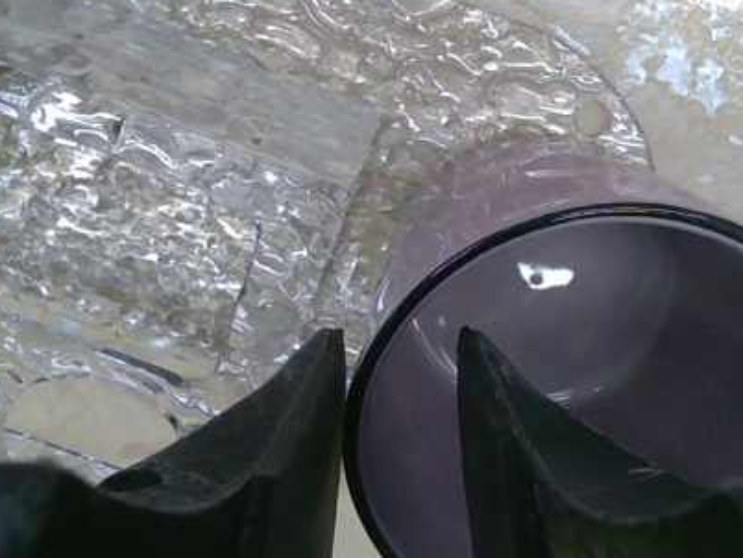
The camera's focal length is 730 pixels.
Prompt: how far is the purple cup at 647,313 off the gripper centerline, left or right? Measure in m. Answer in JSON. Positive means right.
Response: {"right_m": 0.060}

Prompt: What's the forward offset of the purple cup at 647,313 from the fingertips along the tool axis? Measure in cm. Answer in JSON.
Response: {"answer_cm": 2.2}

